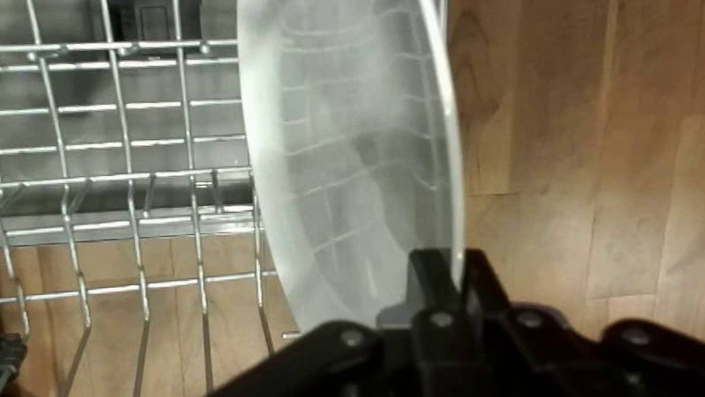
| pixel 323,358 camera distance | 0.112 meters |
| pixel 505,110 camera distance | 1.094 meters |
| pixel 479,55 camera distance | 1.063 meters |
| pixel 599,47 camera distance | 1.099 meters |
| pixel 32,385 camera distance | 1.045 meters |
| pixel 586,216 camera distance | 1.176 meters |
